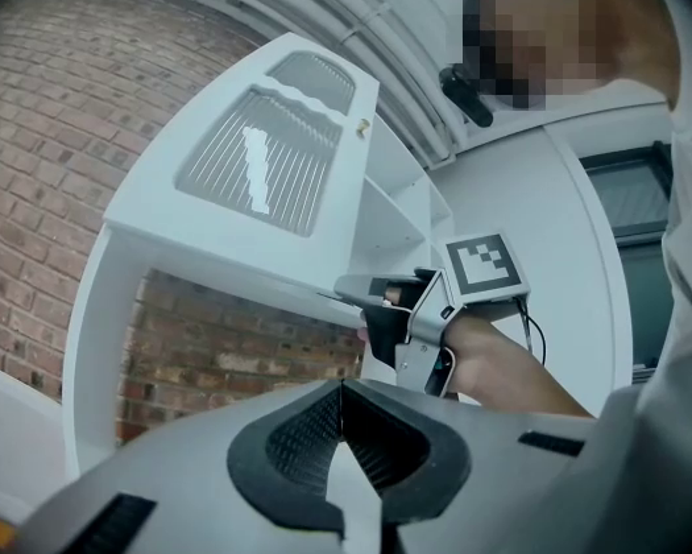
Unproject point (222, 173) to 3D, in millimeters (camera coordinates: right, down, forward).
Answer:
(-162, -139, 221)

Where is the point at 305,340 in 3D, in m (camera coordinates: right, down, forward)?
(-0.136, 0.214, 0.637)

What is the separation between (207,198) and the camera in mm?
206

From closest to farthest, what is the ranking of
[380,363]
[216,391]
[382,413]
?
[382,413], [216,391], [380,363]

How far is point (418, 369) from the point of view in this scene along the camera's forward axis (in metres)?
0.154

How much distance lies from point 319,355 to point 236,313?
0.325m

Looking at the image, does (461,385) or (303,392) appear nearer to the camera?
(303,392)

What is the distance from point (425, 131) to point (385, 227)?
3.289ft

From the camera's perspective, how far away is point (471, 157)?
1311 millimetres

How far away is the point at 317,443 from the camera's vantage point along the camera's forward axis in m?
0.077

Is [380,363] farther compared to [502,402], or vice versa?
[380,363]

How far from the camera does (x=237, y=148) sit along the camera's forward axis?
23.9cm

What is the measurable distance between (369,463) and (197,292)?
1.719 feet

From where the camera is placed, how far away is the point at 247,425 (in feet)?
0.191

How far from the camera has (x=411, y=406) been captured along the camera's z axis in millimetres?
74

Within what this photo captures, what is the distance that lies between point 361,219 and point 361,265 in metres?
0.199

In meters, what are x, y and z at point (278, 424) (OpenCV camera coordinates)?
(-0.024, 0.054, 0.060)

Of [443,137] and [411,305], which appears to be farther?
[443,137]

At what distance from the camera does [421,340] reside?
0.160 metres

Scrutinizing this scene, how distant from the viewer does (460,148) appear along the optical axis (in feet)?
3.794

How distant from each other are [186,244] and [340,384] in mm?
210

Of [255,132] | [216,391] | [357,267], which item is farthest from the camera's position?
[357,267]

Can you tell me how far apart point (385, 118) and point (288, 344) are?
1470 millimetres
